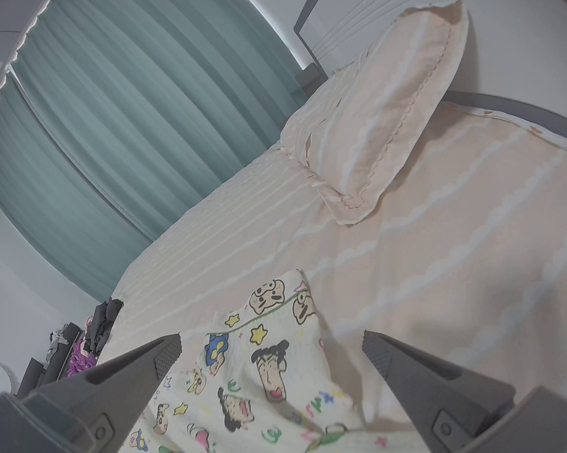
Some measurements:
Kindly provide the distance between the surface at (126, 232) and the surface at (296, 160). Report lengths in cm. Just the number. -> 171.2
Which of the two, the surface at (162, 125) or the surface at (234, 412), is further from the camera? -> surface at (162, 125)
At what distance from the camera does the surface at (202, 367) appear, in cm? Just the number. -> 17.9
